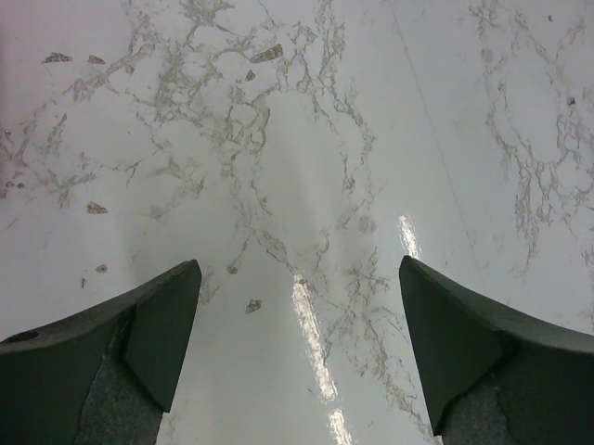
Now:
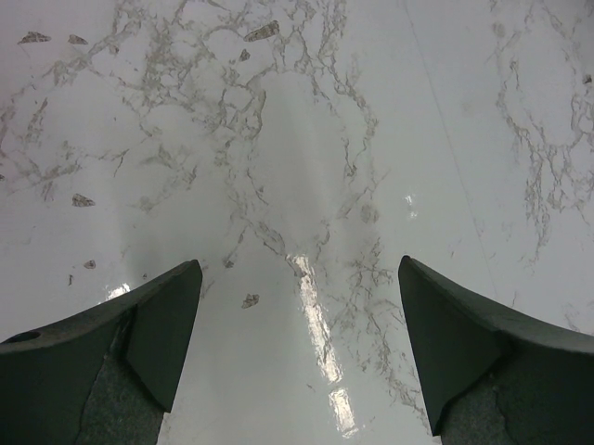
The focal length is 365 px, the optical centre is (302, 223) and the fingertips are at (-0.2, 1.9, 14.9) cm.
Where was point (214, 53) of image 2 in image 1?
[222, 73]
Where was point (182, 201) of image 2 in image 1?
[189, 210]
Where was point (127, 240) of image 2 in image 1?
[137, 246]
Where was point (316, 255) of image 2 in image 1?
[316, 263]
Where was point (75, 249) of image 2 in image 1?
[88, 254]
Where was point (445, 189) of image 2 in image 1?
[439, 202]
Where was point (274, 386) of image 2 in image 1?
[275, 389]
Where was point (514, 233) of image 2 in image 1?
[505, 244]
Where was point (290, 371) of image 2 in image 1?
[290, 375]
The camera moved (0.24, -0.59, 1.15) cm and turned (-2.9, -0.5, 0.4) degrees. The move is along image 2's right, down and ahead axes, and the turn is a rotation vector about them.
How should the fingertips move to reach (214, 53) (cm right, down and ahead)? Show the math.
In image 1: (222, 73)
Lens distortion: small
Without the rotation = (222, 73) rotated by (2.9, 0.5, -0.4) degrees = (222, 52)
Shift in x = 222 - 214 = 8 px, too small to triangulate
Depth by eye ≈ 21.9 cm
Right of the camera = (x - centre x) · depth / focal length = (214 - 302) · 21.9 / 365 = -5.3 cm
Down from the camera = (y - centre y) · depth / focal length = (53 - 223) · 21.9 / 365 = -10.2 cm
Offset = (right, down, depth) - fingertips = (-5.3, -10.2, 21.9) - (-0.2, 1.9, 14.9) = (-5.1, -12.1, 7.0) cm
Would the fingertips close on that exact spot? no
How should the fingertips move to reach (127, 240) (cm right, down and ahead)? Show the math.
In image 1: (137, 246)
Lens distortion: small
Without the rotation = (137, 246) rotated by (2.9, 0.5, -0.4) degrees = (141, 229)
Shift in x = 141 - 127 = 14 px
Pixels from centre = 141 - 302 = -161 px
Depth = (focal length · move right - pixels from centre · move ahead) / shift = (365 · 0.24 - (-161) · 1.15) / 14 = (87.6 - (-185.15)) / 14 = 272.75 / 14 = 19.5 cm
Right of the camera = (x - centre x) · depth / focal length = (127 - 302) · 19.5 / 365 = -9.3 cm
Down from the camera = (y - centre y) · depth / focal length = (240 - 223) · 19.5 / 365 = 0.9 cm
Offset = (right, down, depth) - fingertips = (-9.3, 0.9, 19.5) - (-0.2, 1.9, 14.9) = (-9.1, -1.0, 4.6) cm
Would the fingertips close on that exact spot? no
